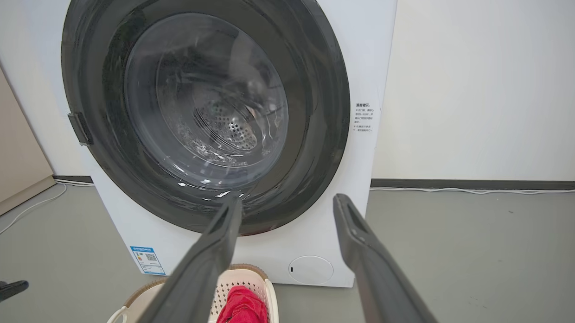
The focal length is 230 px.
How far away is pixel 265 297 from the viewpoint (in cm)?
45.8

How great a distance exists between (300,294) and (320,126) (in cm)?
45.4

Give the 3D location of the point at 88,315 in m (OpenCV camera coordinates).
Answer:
(-0.514, 0.398, 0.539)

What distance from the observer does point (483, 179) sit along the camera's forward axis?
87.6 centimetres

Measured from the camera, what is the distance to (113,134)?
401mm

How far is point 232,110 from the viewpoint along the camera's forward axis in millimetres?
415

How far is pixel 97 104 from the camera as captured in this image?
0.375m

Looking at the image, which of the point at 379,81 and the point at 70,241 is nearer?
the point at 379,81

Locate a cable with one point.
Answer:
[474, 192]

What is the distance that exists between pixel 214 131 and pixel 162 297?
40.6 cm

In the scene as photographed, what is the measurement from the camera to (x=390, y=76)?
0.735 meters

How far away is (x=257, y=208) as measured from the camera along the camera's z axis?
0.423m

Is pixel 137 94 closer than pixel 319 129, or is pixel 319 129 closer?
pixel 319 129

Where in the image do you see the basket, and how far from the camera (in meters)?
[247, 269], 0.481 meters

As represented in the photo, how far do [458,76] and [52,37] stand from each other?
1.010m

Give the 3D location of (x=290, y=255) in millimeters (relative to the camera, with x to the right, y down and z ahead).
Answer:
(6, 218, 516)

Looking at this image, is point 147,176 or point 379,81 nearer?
point 379,81

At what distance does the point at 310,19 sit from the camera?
274 millimetres

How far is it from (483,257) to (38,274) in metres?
1.358
